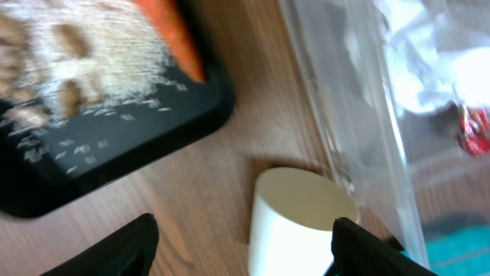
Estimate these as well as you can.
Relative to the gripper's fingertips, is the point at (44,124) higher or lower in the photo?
higher
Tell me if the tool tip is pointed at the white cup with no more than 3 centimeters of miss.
no
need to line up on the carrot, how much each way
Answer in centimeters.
5.5 centimeters to the left, 7.6 centimeters up
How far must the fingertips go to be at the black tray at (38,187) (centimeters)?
roughly 21.0 centimeters
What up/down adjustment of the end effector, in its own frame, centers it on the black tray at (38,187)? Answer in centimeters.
5.7 centimeters down
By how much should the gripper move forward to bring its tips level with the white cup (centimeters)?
roughly 4.1 centimeters
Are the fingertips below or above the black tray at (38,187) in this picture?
below
